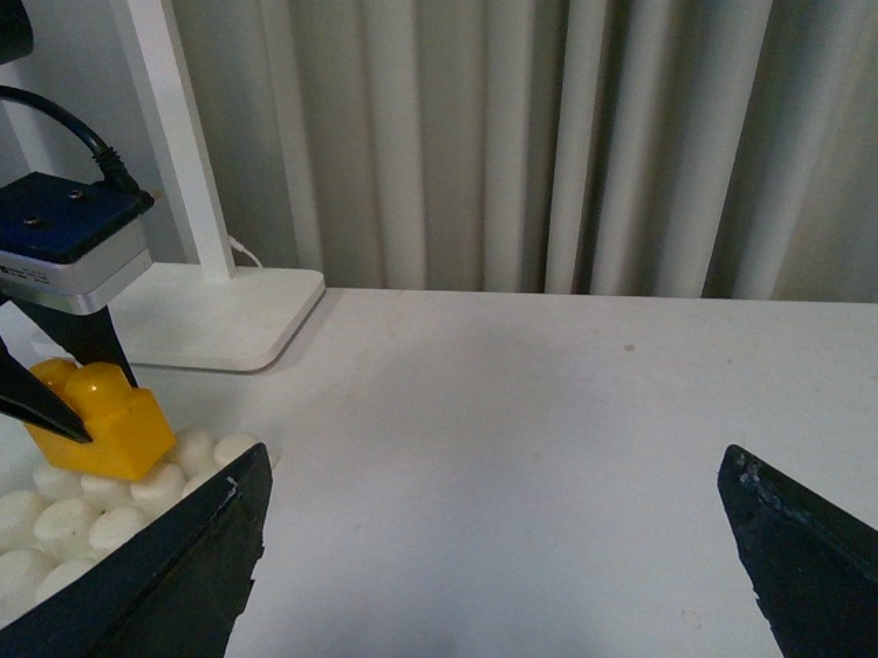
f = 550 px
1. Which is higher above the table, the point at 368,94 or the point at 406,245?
point at 368,94
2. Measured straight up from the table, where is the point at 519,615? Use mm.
0
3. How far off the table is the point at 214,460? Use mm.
22
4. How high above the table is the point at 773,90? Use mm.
179
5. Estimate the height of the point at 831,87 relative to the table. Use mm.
184
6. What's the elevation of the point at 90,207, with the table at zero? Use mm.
175
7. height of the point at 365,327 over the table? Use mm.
0
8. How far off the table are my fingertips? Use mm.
167
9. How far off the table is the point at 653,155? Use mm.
126
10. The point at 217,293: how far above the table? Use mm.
18
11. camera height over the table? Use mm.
238
